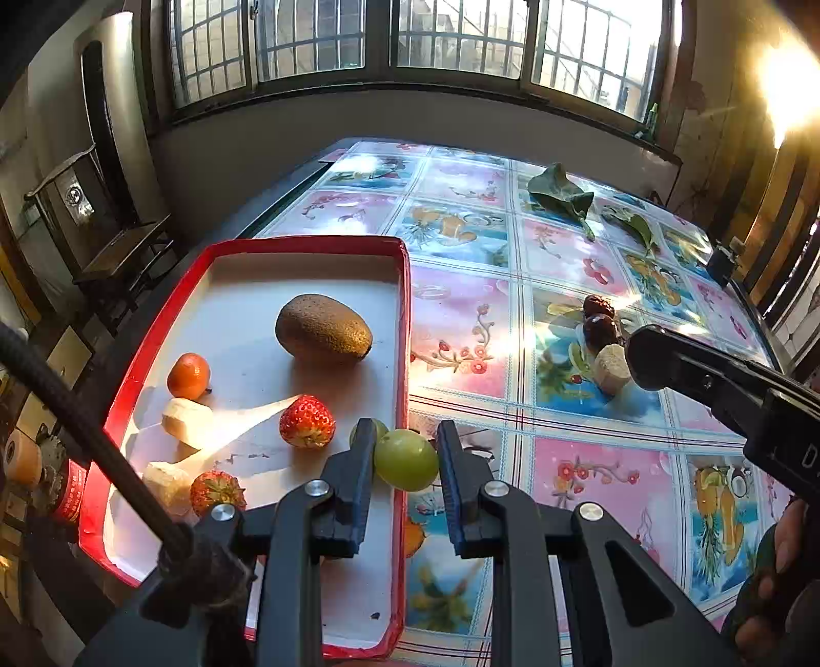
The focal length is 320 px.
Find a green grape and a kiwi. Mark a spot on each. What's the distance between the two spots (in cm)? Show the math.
Green grape: at (406, 459), depth ≈ 10.2 cm
Kiwi: at (323, 329), depth ≈ 18.0 cm
Difference in the image plane ≈ 6.8 cm
Depth difference = 18.0 − 10.2 = 7.8 cm
Distance = √(difference in the image plane² + depth difference²) = √(6.8² + 7.8²) = 10.3 cm
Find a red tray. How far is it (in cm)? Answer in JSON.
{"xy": [405, 329], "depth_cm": 19.2}
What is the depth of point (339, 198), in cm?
37.7
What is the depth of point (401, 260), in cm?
24.7
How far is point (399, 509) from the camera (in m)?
0.13
